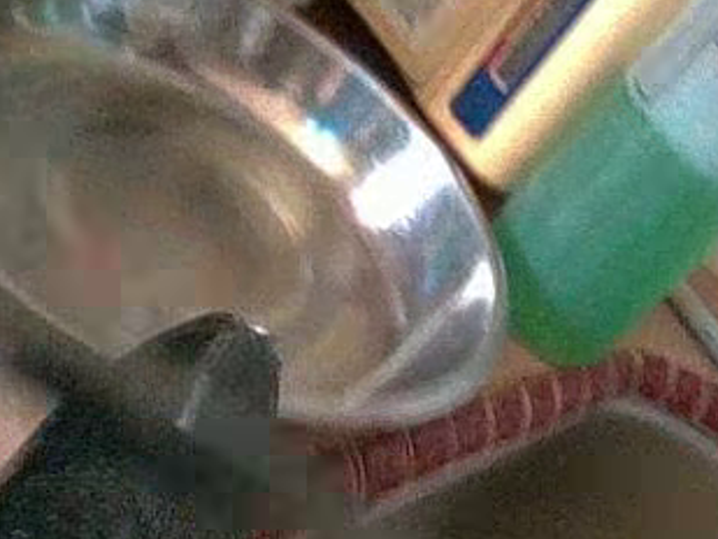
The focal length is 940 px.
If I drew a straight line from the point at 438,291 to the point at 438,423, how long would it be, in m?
0.036 m
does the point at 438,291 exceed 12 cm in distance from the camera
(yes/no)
yes
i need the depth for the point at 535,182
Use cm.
29.4 cm
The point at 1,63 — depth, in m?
0.243 m
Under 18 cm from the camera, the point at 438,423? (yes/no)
no
